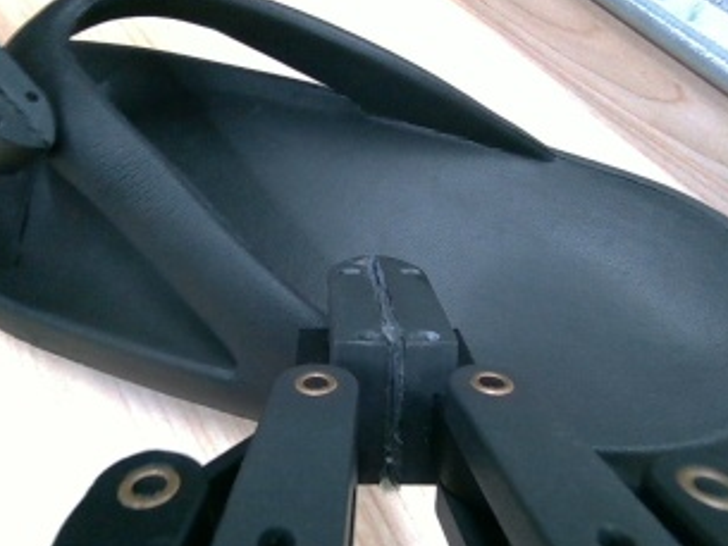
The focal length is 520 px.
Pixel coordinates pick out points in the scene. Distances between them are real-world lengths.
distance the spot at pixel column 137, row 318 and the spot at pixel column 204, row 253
4.1cm
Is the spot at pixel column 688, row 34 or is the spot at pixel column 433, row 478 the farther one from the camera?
the spot at pixel column 688, row 34
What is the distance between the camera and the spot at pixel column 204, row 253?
10.4cm
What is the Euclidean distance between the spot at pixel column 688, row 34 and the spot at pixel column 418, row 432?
18.9cm
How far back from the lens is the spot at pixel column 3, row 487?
14.6cm
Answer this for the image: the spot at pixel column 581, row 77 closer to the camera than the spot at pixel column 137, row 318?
no
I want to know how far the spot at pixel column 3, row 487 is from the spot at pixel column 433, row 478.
13.7cm
